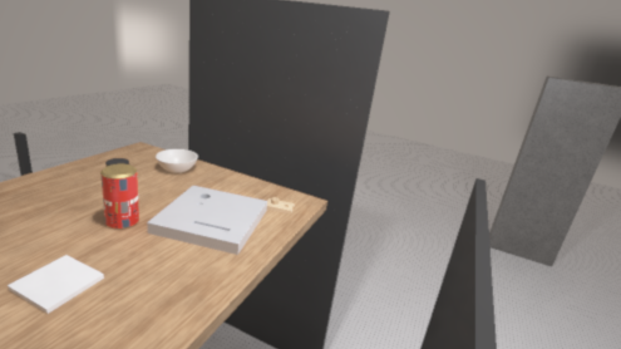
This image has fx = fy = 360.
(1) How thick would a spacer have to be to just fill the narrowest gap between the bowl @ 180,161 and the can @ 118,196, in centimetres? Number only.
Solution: 21.1
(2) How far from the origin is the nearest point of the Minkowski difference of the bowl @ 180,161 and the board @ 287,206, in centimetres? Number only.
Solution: 25.6
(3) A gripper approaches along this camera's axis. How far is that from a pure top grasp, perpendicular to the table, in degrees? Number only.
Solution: 67
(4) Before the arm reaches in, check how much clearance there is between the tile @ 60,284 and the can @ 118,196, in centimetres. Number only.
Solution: 10.7
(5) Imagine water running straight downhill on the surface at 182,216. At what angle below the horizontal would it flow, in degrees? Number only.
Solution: 0
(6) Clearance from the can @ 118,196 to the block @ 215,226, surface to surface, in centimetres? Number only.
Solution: 3.8
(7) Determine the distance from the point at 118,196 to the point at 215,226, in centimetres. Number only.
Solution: 19.8
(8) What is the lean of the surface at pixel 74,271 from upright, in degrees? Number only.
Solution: 90
